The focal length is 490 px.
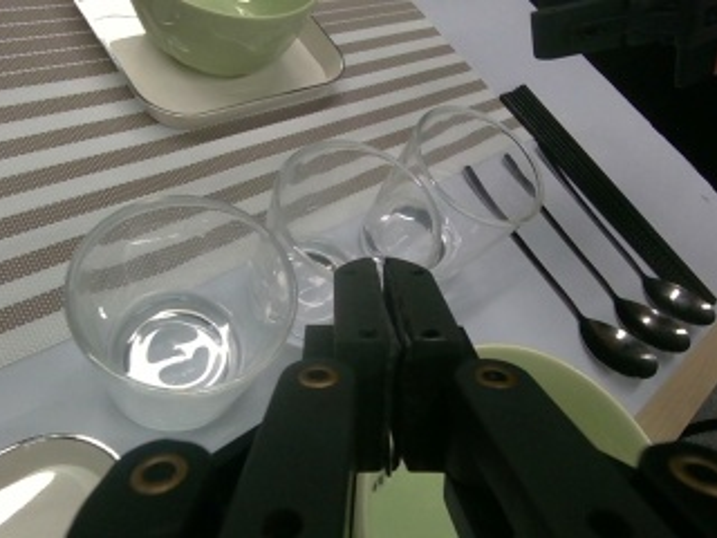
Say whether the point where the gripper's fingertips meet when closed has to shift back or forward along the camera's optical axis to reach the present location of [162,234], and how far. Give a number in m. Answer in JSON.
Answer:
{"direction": "forward", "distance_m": 0.070}

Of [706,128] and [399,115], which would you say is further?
[706,128]

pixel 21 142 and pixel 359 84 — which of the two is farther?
pixel 359 84

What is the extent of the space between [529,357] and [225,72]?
0.244 metres

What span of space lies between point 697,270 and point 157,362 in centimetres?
42.5

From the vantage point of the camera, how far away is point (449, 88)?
410 mm

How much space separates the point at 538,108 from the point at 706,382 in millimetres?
256

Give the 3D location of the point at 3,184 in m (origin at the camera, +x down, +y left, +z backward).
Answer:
(-0.042, 0.179, -0.234)

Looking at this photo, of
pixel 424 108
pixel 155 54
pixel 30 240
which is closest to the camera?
pixel 30 240

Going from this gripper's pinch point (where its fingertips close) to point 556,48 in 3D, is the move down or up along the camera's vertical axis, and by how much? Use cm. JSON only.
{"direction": "up", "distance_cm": 11.8}

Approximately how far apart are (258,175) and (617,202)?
301 millimetres

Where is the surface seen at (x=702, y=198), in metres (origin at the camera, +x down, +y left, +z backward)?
(-0.067, -0.325, -0.476)

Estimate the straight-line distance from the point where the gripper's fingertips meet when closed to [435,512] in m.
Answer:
0.144

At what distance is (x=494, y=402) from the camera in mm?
66

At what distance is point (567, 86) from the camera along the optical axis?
1.593ft

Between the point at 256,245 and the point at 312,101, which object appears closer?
the point at 256,245

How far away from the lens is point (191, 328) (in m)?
0.234

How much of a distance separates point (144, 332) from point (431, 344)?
0.186 meters

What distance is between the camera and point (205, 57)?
0.282 meters

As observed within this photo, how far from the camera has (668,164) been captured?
48.4 cm

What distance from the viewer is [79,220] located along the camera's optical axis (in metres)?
0.239

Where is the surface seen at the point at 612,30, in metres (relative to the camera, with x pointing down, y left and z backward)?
(-0.113, -0.120, -0.236)

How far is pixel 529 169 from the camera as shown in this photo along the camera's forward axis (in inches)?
10.24

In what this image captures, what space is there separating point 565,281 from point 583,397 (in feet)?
0.554

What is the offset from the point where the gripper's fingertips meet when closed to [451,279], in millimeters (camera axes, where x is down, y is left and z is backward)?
(-1, -55, -200)

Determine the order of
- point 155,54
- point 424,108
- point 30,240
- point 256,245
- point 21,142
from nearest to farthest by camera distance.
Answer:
point 256,245
point 30,240
point 21,142
point 155,54
point 424,108

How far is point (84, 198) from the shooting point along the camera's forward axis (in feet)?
0.806
